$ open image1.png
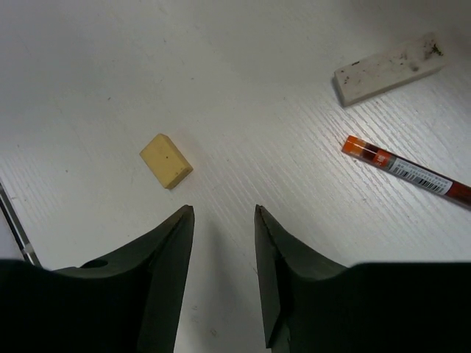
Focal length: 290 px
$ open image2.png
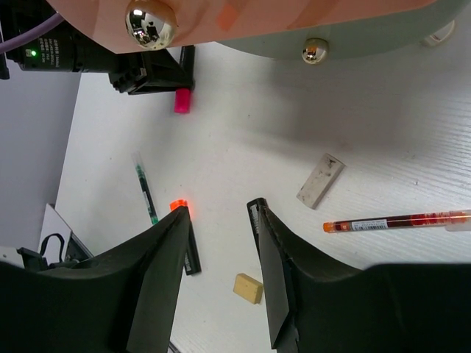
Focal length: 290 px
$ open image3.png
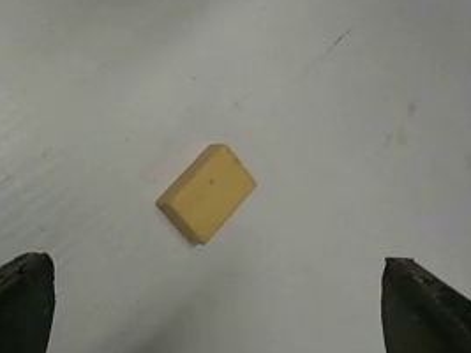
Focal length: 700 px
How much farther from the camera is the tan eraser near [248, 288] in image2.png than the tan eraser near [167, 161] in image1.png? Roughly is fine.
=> 5 inches
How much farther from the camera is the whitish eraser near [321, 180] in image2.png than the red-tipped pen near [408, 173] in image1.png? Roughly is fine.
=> 5 inches
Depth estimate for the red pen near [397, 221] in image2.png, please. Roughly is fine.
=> 9 inches
